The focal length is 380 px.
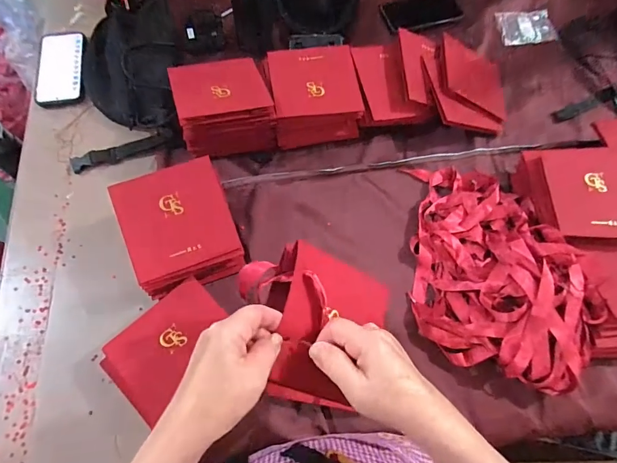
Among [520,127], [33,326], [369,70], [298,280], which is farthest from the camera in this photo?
[520,127]

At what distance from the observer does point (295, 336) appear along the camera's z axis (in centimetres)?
35.9

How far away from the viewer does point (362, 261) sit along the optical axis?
0.596 metres

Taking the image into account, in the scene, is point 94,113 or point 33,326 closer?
point 33,326

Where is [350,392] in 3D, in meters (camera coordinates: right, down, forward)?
(0.034, 0.130, 0.310)

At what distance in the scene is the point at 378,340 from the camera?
1.054 feet

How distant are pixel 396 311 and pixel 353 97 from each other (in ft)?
1.134

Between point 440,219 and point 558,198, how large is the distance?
16.5cm

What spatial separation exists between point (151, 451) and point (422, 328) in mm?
405

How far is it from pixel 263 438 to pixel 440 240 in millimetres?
374

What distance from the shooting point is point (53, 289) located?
1.854 ft

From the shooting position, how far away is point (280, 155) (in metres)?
0.660

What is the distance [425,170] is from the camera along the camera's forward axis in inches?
25.98

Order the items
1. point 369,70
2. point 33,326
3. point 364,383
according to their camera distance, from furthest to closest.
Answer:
1. point 369,70
2. point 33,326
3. point 364,383

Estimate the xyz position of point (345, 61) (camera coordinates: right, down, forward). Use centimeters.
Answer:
(6.3, -28.6, 64.8)

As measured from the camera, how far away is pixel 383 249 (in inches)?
23.78

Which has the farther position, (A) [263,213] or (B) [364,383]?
(A) [263,213]

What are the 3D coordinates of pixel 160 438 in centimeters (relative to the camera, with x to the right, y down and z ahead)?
(-10.4, 14.6, 27.0)

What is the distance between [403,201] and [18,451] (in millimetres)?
633

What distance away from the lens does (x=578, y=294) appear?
0.508 metres

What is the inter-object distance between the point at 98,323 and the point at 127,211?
0.552 ft

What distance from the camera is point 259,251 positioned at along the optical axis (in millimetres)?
578

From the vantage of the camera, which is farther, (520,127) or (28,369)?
(520,127)
